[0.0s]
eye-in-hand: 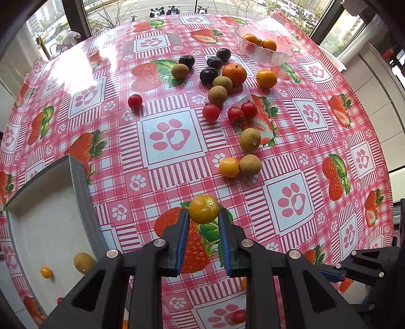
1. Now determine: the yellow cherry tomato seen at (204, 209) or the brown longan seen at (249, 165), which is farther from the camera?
The brown longan.
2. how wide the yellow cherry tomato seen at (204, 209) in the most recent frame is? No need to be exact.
1 inch.
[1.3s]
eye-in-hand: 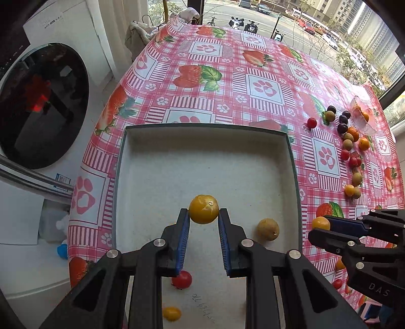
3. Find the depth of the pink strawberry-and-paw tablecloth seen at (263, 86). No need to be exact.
10 inches.
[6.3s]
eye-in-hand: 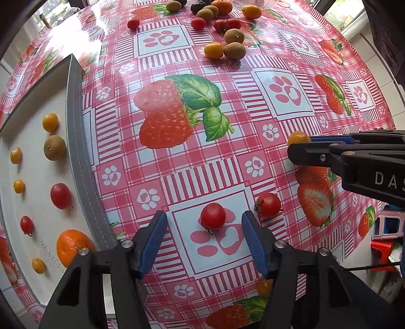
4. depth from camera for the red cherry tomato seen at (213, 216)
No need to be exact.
4 inches.
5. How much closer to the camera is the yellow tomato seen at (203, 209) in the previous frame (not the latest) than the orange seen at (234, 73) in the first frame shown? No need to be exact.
3 inches.
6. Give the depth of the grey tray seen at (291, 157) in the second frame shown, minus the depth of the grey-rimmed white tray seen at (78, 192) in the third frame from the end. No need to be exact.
2 inches.
